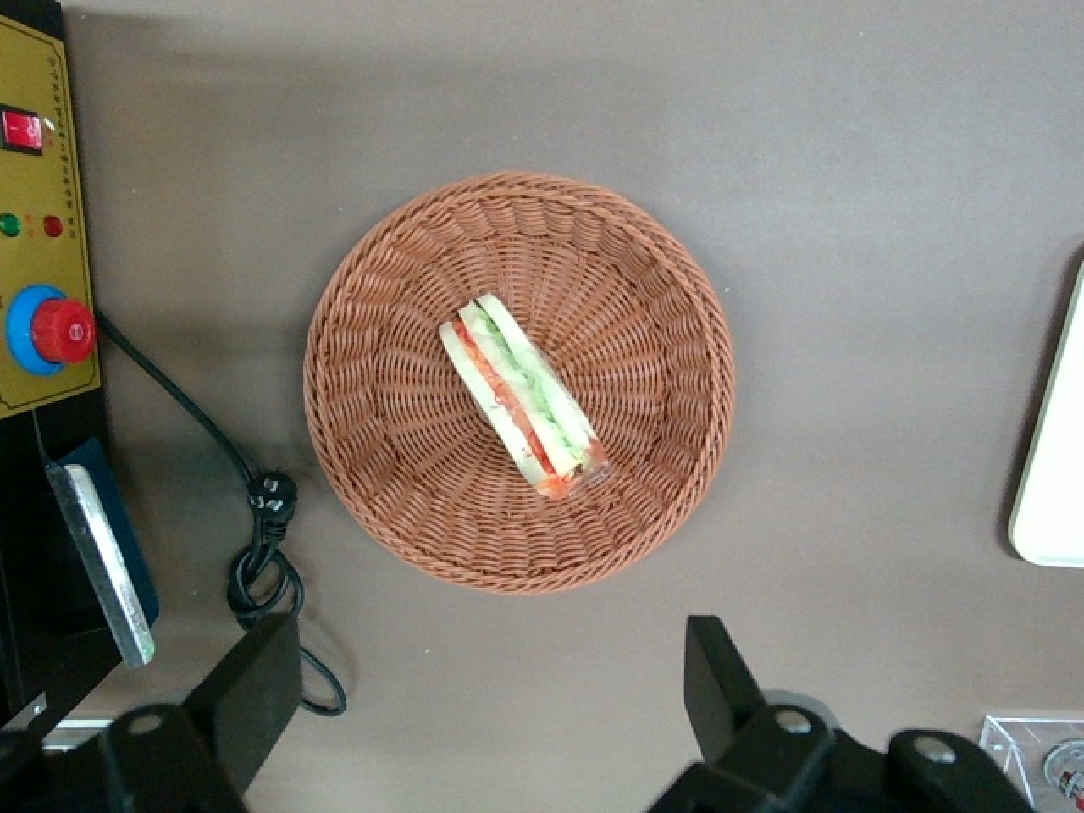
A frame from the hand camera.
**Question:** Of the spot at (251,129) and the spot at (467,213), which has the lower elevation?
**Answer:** the spot at (251,129)

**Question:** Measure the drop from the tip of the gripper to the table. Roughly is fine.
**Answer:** 34 cm

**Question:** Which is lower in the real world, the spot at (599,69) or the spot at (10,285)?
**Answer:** the spot at (599,69)

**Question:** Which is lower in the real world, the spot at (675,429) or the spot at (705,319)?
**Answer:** the spot at (675,429)

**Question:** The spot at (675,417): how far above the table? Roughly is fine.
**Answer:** 2 cm

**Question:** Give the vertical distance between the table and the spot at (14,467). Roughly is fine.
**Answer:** 10 cm

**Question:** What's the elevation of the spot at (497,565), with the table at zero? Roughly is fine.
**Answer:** 4 cm

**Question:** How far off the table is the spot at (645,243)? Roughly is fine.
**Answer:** 5 cm

